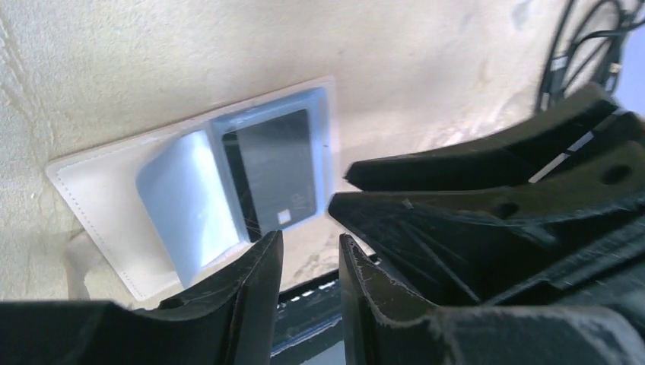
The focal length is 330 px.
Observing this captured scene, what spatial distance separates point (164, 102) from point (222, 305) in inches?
5.01

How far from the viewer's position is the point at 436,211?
136 mm

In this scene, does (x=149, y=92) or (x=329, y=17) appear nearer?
(x=149, y=92)

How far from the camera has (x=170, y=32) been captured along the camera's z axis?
5.80 inches

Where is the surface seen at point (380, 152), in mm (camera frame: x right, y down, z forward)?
(45, -28, 279)

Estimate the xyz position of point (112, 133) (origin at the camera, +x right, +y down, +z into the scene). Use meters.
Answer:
(-0.102, -0.025, 0.153)

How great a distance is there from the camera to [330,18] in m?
0.19

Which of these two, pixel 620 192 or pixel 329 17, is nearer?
pixel 620 192

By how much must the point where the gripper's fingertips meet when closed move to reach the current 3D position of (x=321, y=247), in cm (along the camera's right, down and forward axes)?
(0.2, 3.2, 14.8)

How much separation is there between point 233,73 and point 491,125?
31.1 cm

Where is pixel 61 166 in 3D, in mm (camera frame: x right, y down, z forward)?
(-121, -9, 147)

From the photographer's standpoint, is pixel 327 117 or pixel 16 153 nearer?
pixel 16 153

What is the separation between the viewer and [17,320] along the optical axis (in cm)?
3.1

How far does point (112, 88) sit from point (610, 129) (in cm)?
21.0

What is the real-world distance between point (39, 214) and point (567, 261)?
0.729 ft

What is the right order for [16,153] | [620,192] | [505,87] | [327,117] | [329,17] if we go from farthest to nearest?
[505,87] > [327,117] > [329,17] > [16,153] > [620,192]

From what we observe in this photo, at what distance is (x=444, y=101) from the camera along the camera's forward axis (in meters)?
0.30

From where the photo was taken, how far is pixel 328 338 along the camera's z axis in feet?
1.23

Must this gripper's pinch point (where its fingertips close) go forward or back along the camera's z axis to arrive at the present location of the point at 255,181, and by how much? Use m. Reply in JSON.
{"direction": "forward", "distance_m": 0.063}

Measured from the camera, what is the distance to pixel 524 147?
14.5 cm

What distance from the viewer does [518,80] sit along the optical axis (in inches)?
14.12

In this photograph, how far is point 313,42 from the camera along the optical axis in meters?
0.19

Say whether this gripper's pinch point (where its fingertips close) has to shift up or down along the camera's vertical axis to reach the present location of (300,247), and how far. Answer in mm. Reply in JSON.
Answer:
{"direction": "down", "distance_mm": 29}

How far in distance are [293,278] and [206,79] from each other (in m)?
0.19

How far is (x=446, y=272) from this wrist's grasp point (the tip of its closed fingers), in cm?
6.4

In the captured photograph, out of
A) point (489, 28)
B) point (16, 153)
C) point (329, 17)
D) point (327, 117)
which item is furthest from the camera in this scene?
point (489, 28)

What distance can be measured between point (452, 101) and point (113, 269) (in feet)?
0.97
